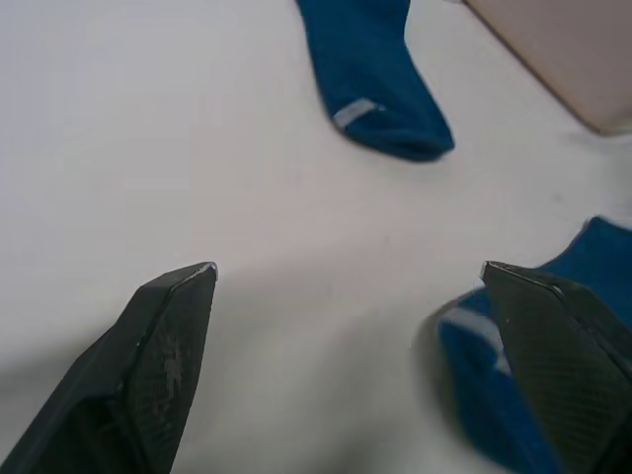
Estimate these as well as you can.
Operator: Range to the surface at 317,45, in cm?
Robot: 23.6 centimeters
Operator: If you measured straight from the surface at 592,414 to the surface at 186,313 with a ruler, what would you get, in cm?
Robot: 7.3 centimeters
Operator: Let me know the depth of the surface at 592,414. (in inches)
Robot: 2.5 inches
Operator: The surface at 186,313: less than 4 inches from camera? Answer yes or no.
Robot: yes
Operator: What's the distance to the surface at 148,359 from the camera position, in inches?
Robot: 2.5 inches
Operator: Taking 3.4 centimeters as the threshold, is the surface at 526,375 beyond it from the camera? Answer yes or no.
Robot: yes
